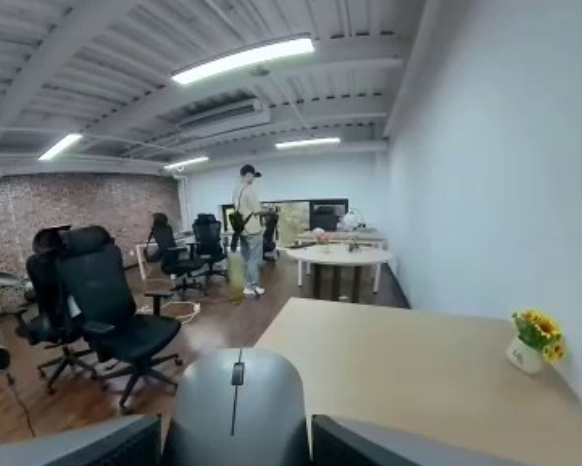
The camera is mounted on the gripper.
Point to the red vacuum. Not in frame.
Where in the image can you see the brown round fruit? No brown round fruit visible.
